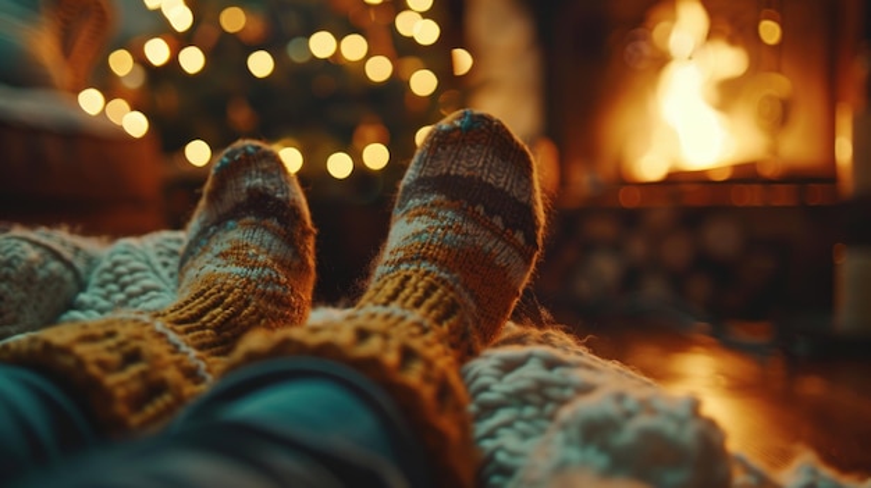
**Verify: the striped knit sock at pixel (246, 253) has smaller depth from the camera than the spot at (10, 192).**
Yep

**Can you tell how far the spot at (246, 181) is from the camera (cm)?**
127.1 cm

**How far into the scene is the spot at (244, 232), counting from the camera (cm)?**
119.9 cm

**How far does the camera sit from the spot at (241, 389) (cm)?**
77.8 cm

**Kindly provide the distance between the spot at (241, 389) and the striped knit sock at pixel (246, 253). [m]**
0.387 m

